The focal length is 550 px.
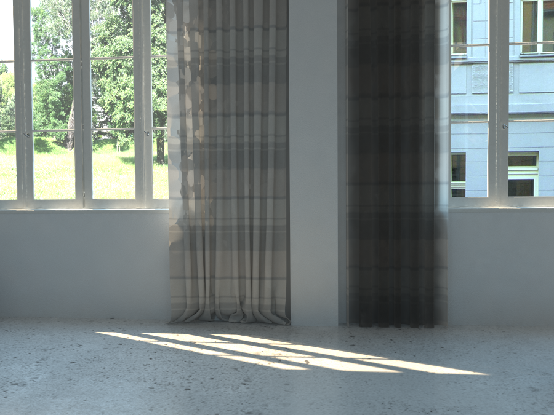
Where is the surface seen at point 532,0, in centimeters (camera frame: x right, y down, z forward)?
(199, -162, 430)

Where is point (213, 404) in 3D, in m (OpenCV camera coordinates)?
(-0.31, 0.98, 2.70)

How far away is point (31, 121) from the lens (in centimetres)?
470

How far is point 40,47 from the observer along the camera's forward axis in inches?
184

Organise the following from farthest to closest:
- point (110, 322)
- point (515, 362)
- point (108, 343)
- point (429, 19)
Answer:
point (110, 322)
point (429, 19)
point (108, 343)
point (515, 362)

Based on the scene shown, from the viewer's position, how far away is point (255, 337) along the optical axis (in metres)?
3.97

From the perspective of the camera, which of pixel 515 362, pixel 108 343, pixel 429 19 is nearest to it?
pixel 515 362

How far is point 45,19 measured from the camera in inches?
184

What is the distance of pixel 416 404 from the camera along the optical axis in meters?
2.70

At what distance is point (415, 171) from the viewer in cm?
418

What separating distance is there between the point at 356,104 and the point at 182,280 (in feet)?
6.50

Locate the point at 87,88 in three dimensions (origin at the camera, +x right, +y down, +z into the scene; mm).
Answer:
(-1624, -1016, 4648)

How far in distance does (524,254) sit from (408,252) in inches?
34.7

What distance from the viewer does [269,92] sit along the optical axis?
14.1 ft

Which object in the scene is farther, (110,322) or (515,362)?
(110,322)

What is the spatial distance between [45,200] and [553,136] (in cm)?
422

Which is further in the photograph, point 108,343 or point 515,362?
point 108,343

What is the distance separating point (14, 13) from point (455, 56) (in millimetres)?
3731

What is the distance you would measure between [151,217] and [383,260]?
192 centimetres

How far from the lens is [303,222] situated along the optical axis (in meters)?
4.29

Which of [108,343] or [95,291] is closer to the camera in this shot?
[108,343]

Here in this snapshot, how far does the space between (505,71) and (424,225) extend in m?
1.37

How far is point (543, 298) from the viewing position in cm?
425
